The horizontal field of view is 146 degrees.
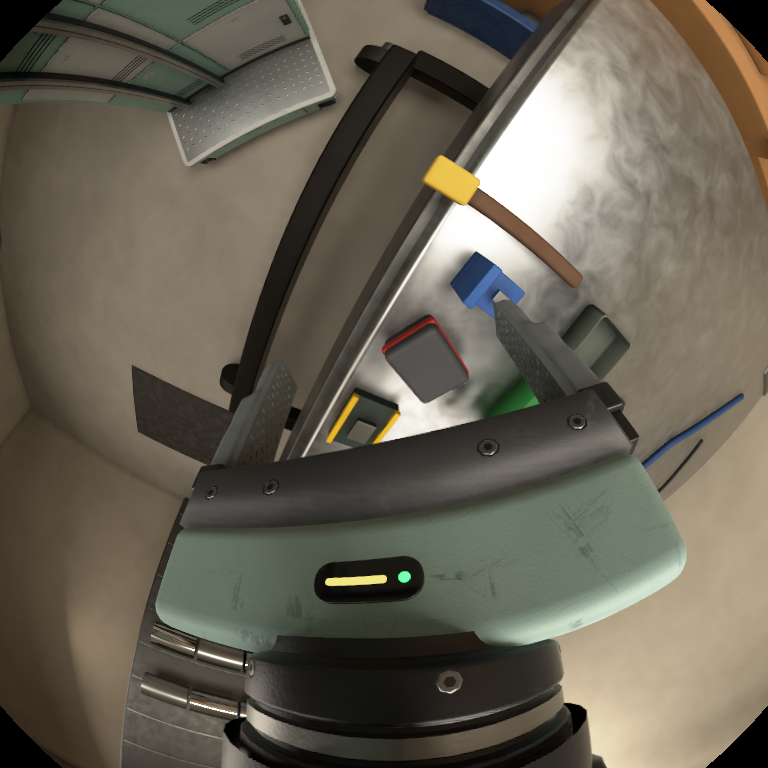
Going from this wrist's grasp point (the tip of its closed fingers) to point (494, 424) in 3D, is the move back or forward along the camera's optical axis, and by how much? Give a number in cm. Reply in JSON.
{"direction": "back", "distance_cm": 8.9}

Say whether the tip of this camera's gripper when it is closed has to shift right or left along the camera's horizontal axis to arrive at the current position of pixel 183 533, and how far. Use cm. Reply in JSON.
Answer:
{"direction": "left", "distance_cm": 5.4}

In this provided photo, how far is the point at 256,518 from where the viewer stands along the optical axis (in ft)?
0.195

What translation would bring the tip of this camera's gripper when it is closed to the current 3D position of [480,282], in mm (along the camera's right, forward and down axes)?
(88, 111, -76)

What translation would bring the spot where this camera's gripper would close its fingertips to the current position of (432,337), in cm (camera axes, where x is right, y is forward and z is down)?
(5.0, 16.7, -3.1)

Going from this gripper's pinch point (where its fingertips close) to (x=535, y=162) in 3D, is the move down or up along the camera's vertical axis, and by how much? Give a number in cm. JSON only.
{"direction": "up", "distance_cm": 22.1}

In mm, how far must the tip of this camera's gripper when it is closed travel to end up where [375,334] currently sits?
219

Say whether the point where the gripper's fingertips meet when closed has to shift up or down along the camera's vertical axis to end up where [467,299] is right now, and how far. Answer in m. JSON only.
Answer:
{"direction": "up", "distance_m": 0.061}

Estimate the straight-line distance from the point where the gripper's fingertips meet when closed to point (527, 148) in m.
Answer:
0.288

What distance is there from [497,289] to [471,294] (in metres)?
0.064

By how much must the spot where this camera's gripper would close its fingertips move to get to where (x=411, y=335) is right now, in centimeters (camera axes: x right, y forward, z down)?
(2.8, 17.8, -3.4)

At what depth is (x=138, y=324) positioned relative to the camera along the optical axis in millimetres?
1210

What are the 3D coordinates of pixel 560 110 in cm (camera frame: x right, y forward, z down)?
(19.4, 19.2, -30.1)

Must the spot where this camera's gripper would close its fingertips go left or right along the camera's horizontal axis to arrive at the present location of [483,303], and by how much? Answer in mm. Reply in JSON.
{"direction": "right", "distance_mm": 113}

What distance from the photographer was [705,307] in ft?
1.039

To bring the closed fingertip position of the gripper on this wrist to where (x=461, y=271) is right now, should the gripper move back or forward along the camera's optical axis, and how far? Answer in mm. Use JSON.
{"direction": "forward", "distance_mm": 159}

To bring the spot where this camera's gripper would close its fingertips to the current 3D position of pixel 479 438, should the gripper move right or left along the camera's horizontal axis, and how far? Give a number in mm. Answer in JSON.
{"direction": "right", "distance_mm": 18}

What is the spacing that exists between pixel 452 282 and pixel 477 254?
0.043 m

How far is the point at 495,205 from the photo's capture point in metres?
0.258
